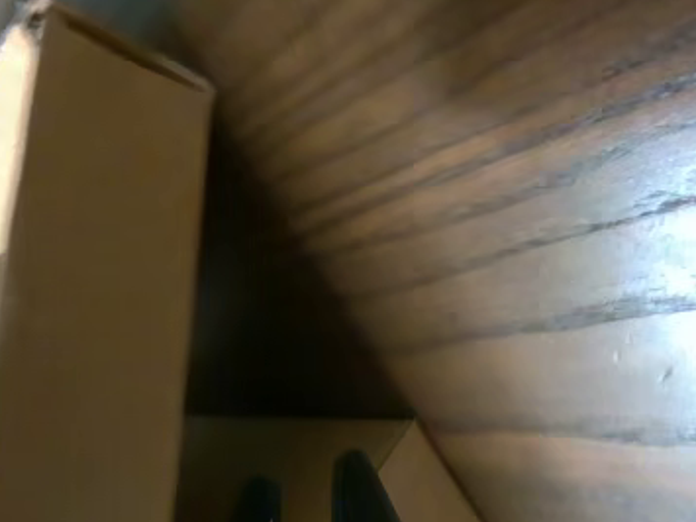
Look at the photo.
Determine whether pixel (22, 236) is located at a distance greater than 2.3 inches from the camera. Yes or no? Answer: yes
pixel (595, 236) further than 3 inches from cam
Yes or no? Answer: yes
Is pixel (65, 436) less than 5.5 inches out from the lens? Yes or no? Answer: yes
